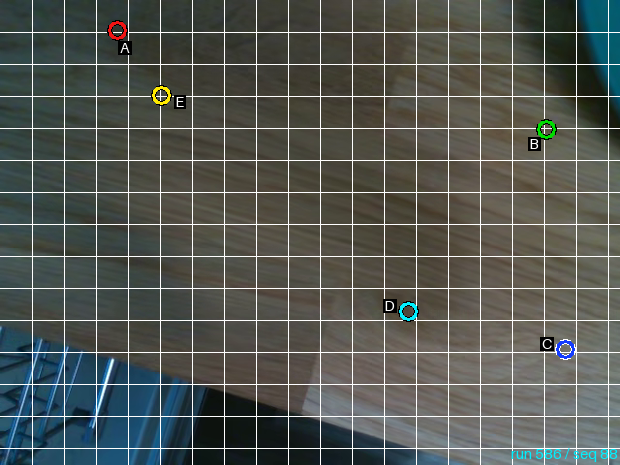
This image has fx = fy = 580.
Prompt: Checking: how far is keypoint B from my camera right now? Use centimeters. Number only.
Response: 21.7

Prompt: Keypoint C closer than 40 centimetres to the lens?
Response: Yes

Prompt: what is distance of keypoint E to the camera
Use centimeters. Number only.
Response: 21.6

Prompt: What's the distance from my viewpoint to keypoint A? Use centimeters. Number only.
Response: 21.7

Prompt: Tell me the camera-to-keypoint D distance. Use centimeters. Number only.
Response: 21.7

